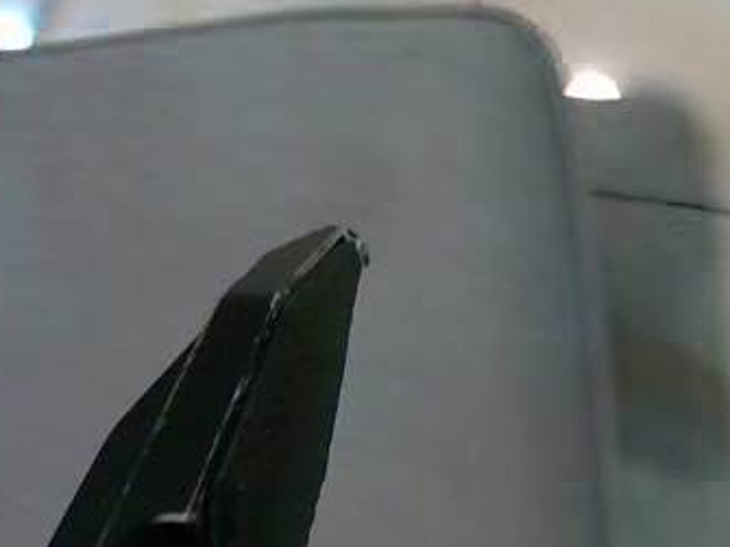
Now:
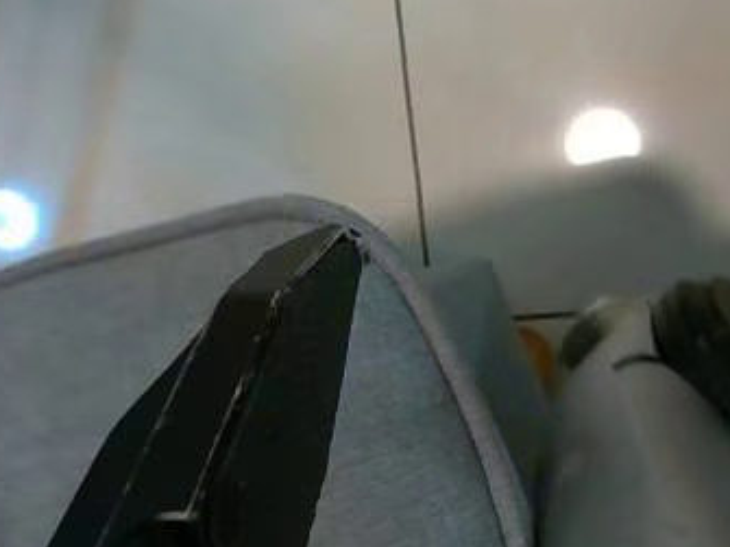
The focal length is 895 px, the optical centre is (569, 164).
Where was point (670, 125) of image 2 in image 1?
[666, 64]
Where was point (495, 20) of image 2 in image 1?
out of view
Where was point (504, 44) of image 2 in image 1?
out of view
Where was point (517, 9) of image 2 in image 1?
out of view
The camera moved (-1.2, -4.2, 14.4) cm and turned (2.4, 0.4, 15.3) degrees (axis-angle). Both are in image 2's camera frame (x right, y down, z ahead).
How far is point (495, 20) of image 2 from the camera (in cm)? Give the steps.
Same point in image 1: out of view, so can't triangulate
Depth by eye: about 61.3 cm
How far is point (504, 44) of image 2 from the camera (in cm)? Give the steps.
Same point in image 1: out of view, so can't triangulate
Depth by eye: about 61.2 cm
